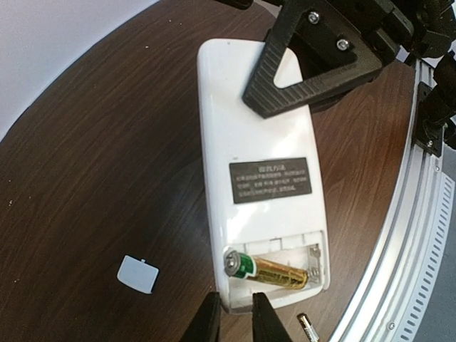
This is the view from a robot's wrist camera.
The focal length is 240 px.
Tell me the x, y, z offset in metres from the gripper's fingertips to the black rectangular label, along camera axes x forward, y right, z down. Answer: (0.005, 0.009, -0.052)
